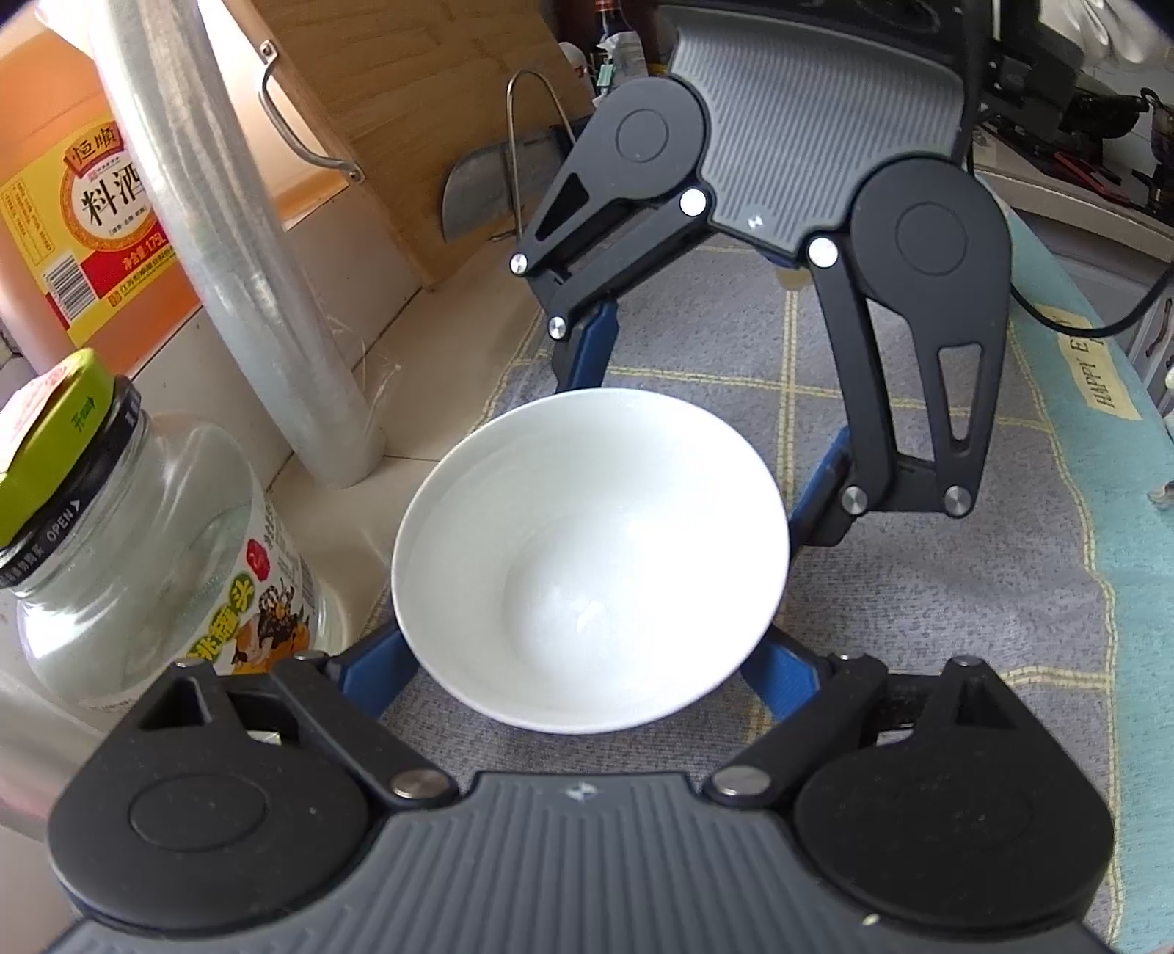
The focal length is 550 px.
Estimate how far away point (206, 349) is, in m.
0.226
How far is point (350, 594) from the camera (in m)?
0.224
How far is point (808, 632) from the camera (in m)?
0.179
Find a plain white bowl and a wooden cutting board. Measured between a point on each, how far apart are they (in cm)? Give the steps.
Plain white bowl: pixel (588, 564), depth ≈ 17.5 cm
Wooden cutting board: pixel (397, 84), depth ≈ 24.2 cm
Difference in the image plane ≈ 28.5 cm
Depth difference = 24.2 - 17.5 = 6.7 cm
Straight-line distance = √(difference in the image plane² + depth difference²) = √(28.5² + 6.7²) = 29.3 cm
